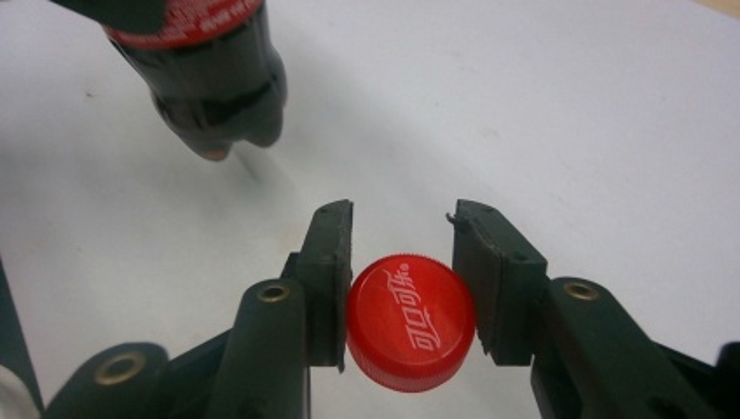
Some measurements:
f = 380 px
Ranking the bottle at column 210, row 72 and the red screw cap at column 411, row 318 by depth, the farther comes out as the bottle.
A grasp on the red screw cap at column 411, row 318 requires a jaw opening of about 0.9 inches.
